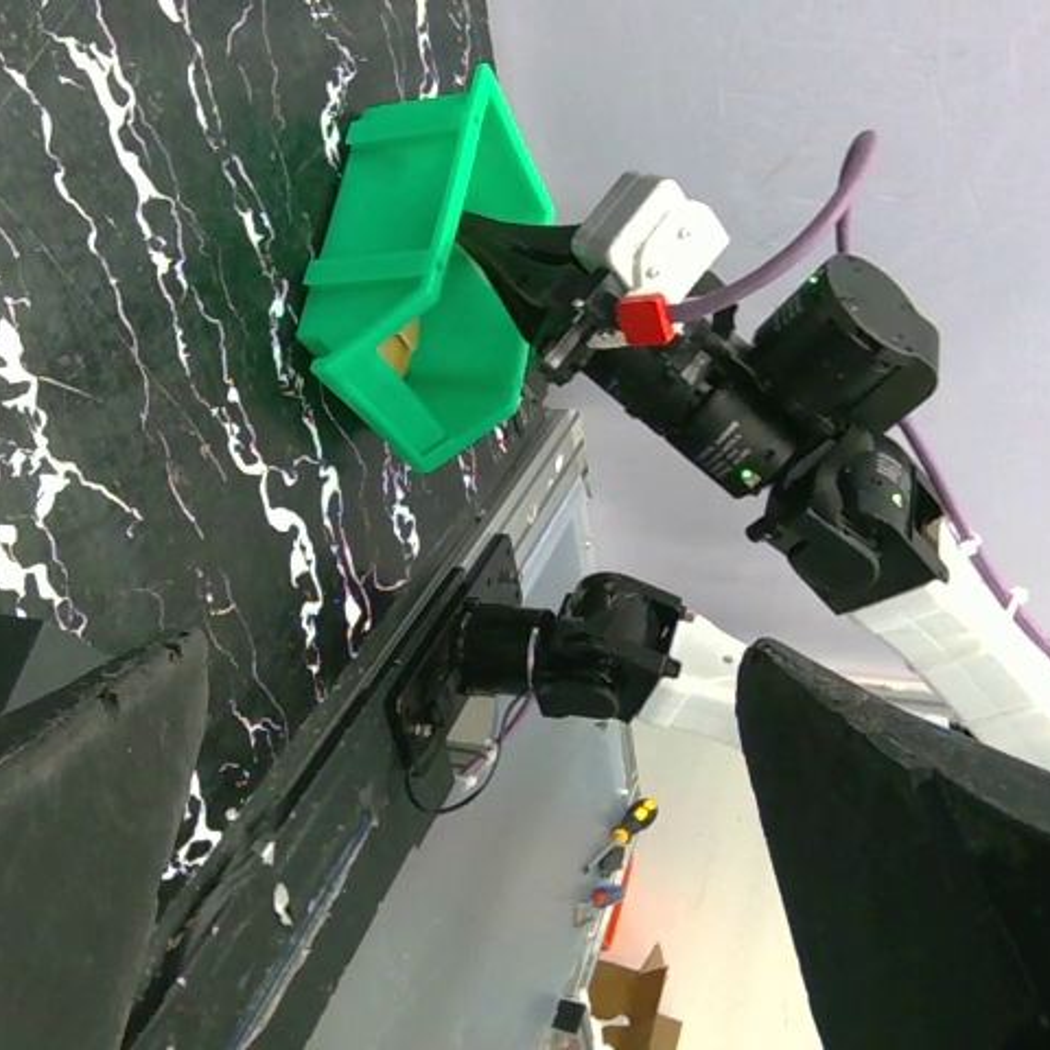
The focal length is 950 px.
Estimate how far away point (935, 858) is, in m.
0.084
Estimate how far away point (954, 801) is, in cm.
8.2
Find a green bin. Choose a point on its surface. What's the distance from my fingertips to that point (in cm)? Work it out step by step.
Where the fingertips would meet: at (466, 647), depth: about 14.9 cm
Green bin: at (438, 162), depth: about 47.8 cm
Ahead = object depth - fingertip depth = 47.8 - 14.9 = 32.9 cm
Right of the fingertips: about -2.0 cm
Down from the fingertips: about -20.6 cm
Total distance = sqrt(ahead^2 + right^2 + down^2) = sqrt(32.9^2 + (-2.0)^2 + (-20.6)^2) = 38.9 cm
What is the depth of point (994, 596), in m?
0.509
